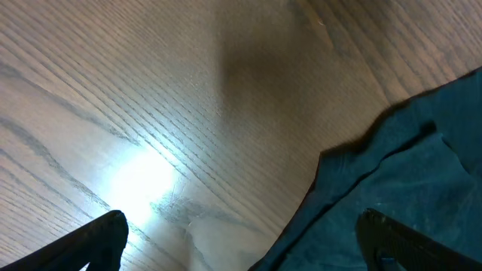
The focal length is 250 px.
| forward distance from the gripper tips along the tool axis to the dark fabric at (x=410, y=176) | 14.1 cm |
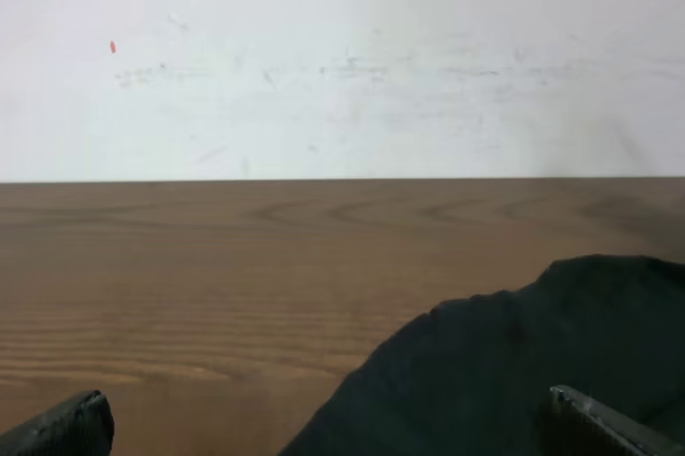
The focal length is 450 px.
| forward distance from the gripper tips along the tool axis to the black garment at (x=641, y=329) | 22.6 cm |
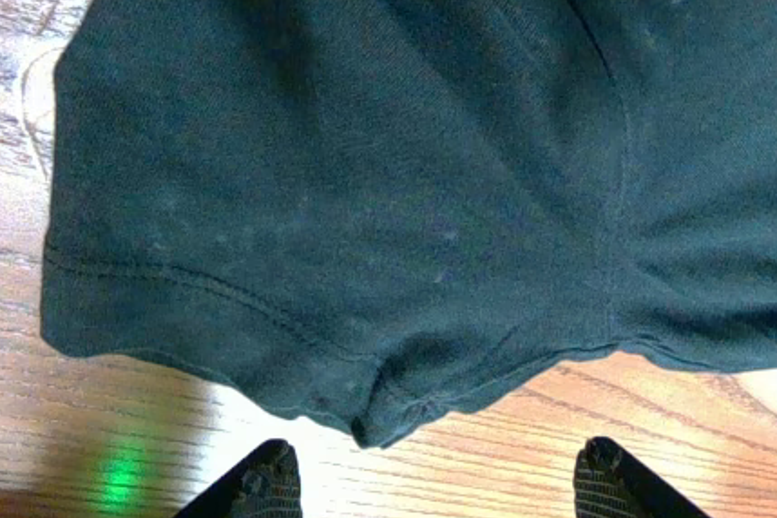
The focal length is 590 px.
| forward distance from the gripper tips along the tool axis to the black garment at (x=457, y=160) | 6.2 cm |
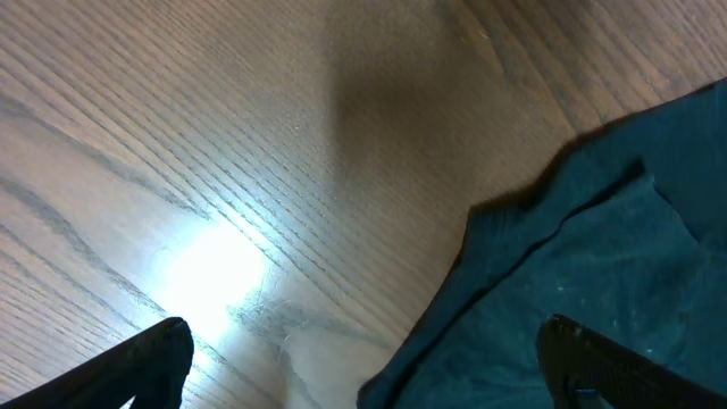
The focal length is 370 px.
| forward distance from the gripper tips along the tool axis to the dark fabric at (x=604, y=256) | 14.2 cm |
